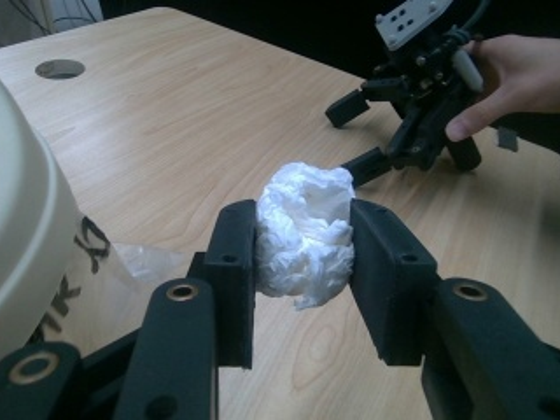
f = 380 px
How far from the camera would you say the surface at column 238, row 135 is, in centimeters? 36.5 centimeters, roughly.
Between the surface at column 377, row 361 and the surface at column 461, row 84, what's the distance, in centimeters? 21.1 centimeters or so.
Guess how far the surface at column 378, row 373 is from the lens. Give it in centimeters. Roughly 21.7 centimeters.
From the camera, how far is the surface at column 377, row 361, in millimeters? Somewhere near 222 millimeters.
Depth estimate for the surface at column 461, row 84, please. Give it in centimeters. Roughly 29.2 centimeters from the viewpoint.
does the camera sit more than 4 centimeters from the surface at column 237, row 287 yep
